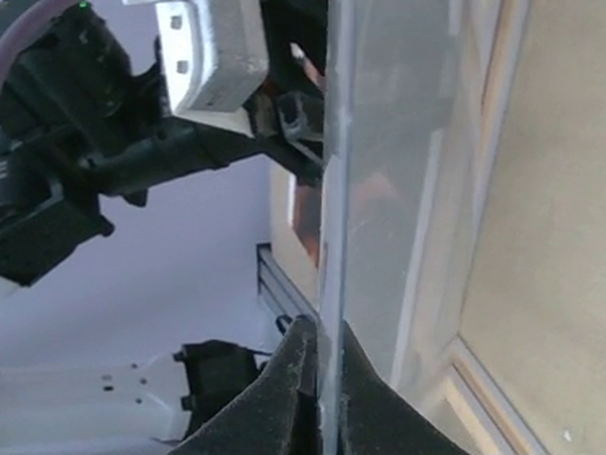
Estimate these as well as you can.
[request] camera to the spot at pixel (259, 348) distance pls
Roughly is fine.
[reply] Depth: 98 cm.
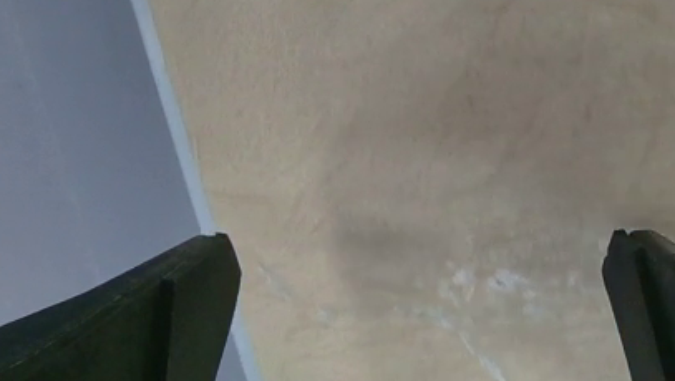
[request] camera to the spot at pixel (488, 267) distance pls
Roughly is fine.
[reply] Depth: 17 cm.
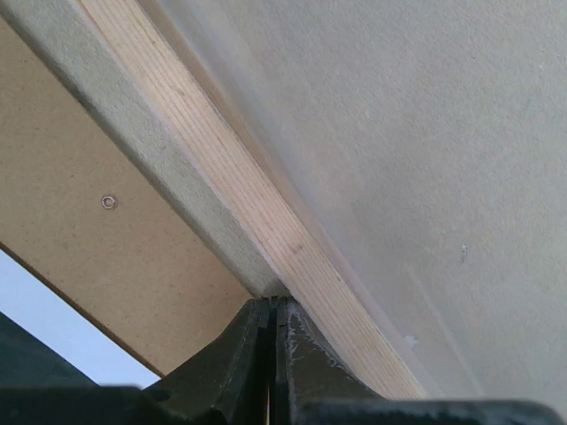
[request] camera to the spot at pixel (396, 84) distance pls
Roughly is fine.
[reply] Depth: 15 cm.
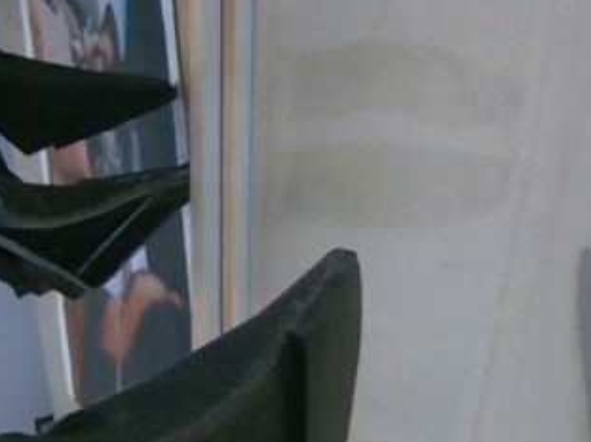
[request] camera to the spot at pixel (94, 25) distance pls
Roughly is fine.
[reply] Depth: 54 cm.
